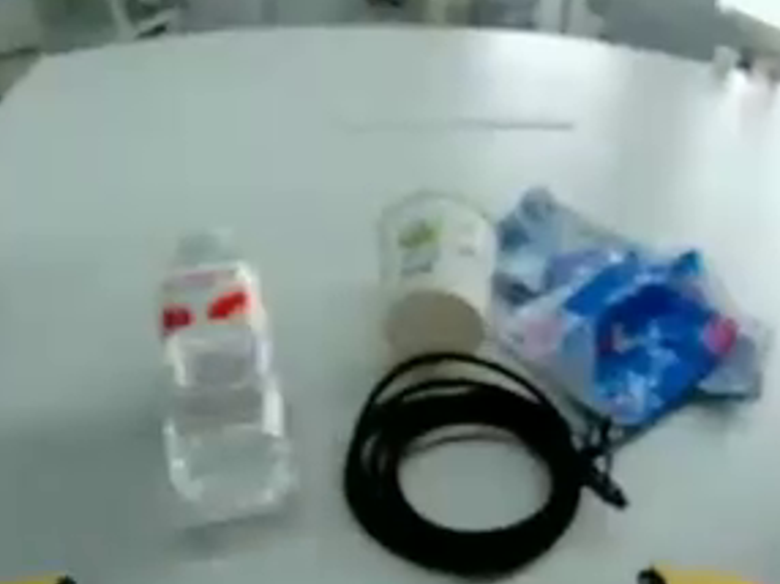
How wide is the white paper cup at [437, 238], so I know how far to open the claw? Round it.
~5 cm
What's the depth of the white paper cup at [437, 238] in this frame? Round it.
~30 cm
